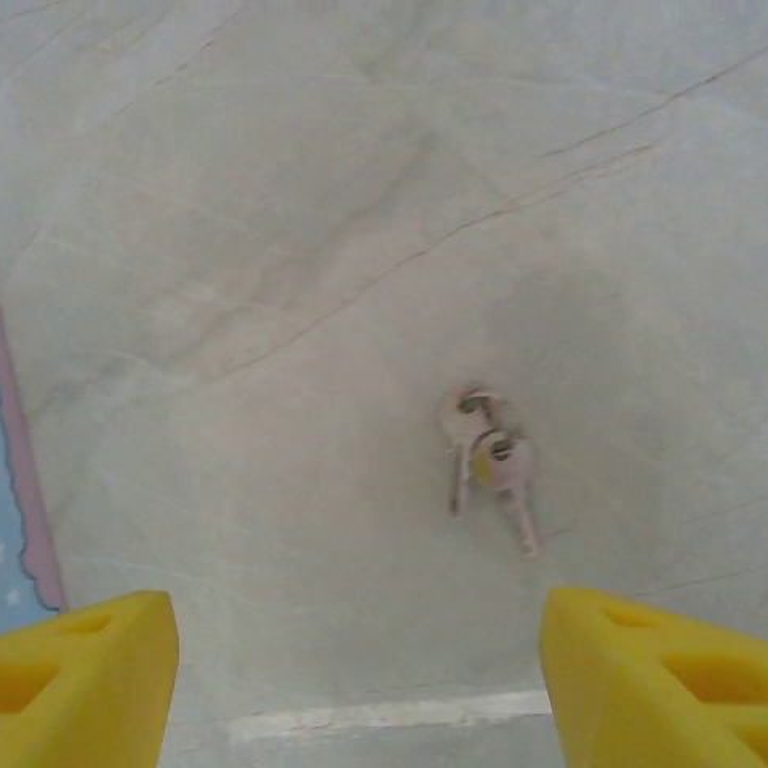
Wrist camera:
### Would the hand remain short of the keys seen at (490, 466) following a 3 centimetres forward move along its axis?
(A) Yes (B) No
A

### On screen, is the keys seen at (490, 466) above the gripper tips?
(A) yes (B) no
A

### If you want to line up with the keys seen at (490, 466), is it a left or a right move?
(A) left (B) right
B

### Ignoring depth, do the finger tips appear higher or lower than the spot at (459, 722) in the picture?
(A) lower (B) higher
B

